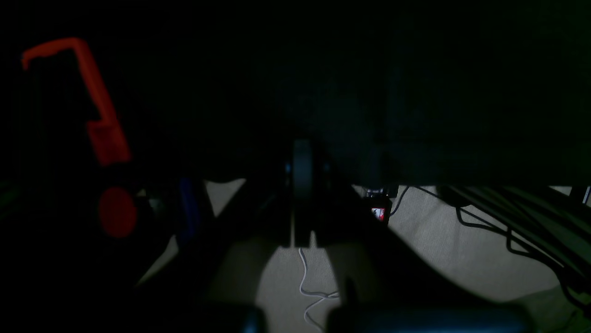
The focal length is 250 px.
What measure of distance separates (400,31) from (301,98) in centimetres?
5.5

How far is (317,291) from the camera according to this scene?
45.48 inches

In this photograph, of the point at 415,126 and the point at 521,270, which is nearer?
the point at 415,126

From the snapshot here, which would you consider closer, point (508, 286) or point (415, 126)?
point (415, 126)

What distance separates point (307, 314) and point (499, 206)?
108.7cm

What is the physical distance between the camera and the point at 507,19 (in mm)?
117

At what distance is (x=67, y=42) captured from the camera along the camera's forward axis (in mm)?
100

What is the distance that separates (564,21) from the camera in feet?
0.392

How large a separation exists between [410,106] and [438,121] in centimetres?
1.8

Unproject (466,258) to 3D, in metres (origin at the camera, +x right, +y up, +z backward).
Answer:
(0.744, -0.399, -1.118)

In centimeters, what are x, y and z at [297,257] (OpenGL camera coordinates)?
(-1.2, -38.2, -108.4)

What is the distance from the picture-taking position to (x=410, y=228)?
104.6cm

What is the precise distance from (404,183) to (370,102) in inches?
2.01

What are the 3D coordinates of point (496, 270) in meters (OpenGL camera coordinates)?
(0.913, -0.471, -1.157)

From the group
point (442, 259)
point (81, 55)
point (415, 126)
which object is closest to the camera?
point (81, 55)

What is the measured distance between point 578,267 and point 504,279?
1.195 metres

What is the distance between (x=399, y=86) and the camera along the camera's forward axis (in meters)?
0.124

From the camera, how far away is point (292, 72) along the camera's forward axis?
118mm

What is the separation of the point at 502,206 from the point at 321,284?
93.7cm

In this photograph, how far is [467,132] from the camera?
0.443 feet

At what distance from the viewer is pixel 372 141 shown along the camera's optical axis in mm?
132

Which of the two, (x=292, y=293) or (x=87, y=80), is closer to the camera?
(x=87, y=80)

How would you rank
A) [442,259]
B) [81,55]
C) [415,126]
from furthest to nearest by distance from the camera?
[442,259]
[415,126]
[81,55]
